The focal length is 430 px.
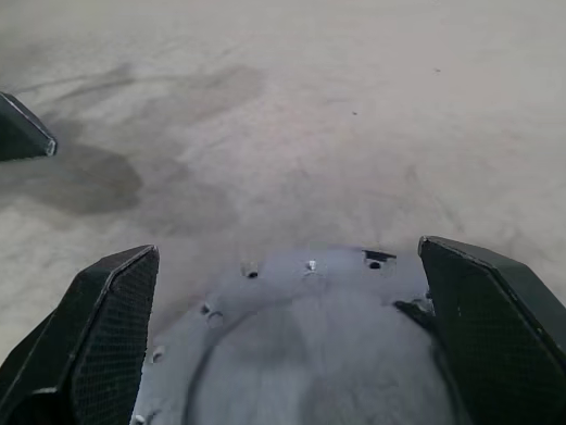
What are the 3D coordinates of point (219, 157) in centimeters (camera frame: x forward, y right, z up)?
(18.0, -2.7, 2.3)

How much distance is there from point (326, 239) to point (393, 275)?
0.03 meters

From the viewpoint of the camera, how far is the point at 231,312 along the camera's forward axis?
4.82 inches

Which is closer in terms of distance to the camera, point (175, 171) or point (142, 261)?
point (142, 261)

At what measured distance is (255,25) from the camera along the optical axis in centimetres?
25.4

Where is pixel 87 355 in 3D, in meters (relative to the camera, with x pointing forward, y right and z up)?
(0.060, -0.029, -0.021)

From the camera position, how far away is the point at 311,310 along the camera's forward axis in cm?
11.8

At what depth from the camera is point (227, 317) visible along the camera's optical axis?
4.78 inches

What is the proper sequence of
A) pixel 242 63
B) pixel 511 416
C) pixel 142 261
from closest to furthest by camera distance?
pixel 511 416, pixel 142 261, pixel 242 63

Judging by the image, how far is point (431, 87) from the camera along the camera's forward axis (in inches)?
7.34

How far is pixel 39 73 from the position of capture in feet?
0.87

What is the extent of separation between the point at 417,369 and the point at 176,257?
8.4 cm

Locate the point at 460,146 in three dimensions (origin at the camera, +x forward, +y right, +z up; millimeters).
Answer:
(160, 64, 24)

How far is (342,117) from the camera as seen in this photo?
0.602 feet

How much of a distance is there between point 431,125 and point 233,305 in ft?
0.34

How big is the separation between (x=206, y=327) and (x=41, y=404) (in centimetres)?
6.8

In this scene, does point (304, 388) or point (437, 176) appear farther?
point (437, 176)

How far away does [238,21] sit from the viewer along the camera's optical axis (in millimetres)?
263

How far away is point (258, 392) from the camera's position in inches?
4.03

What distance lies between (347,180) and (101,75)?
0.568 ft

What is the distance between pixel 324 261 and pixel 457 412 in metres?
0.06

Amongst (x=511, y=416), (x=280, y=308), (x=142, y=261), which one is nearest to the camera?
(x=511, y=416)

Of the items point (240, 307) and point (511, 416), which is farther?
point (240, 307)
